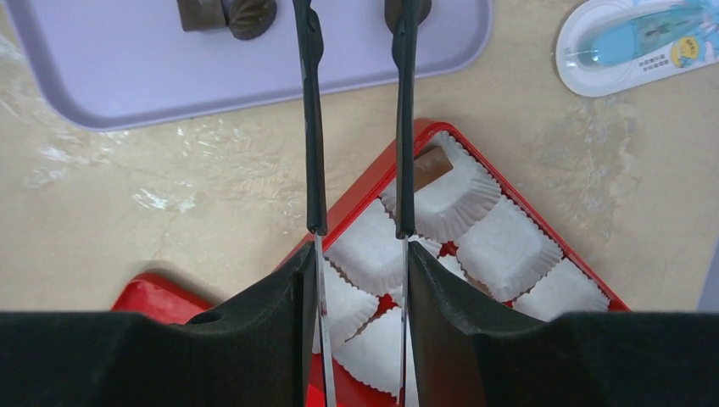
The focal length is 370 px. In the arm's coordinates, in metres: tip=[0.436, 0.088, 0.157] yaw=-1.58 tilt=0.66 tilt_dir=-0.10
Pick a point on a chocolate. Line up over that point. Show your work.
Chocolate: pixel (253, 20)
Going straight down, the gripper lands at: (353, 197)
Error right in the image ≈ -0.064 m
Error up in the image ≈ 0.112 m
Image right, in the arm's axes = (cos(yaw), sin(yaw)) = (cos(-1.58), sin(-1.58)) = (-0.009, -1.000)
Image up, in the arm's axes = (-sin(yaw), cos(yaw)) = (1.000, -0.009)
Move = error right × image right + error up × image up = -0.064 × (-0.009, -1.000) + 0.112 × (1.000, -0.009) = (0.113, 0.063) m
Target = tip + move = (0.436, 0.088) + (0.113, 0.063) = (0.549, 0.151) m
Length of the move = √(0.113² + 0.063²) = 0.129 m
Already lined up (within 0.02 m)? 0.129 ≥ 0.02, so no
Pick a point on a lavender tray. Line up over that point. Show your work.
Lavender tray: pixel (130, 72)
Going straight down, the gripper lands at: (353, 197)
Error right in the image ≈ -0.152 m
Error up in the image ≈ 0.083 m
Image right, in the arm's axes = (cos(yaw), sin(yaw)) = (cos(-1.58), sin(-1.58)) = (-0.009, -1.000)
Image up, in the arm's axes = (-sin(yaw), cos(yaw)) = (1.000, -0.009)
Move = error right × image right + error up × image up = -0.152 × (-0.009, -1.000) + 0.083 × (1.000, -0.009) = (0.084, 0.151) m
Target = tip + move = (0.436, 0.088) + (0.084, 0.151) = (0.520, 0.239) m
Length of the move = √(0.084² + 0.151²) = 0.173 m
Already lined up (within 0.02 m)? 0.173 ≥ 0.02, so no
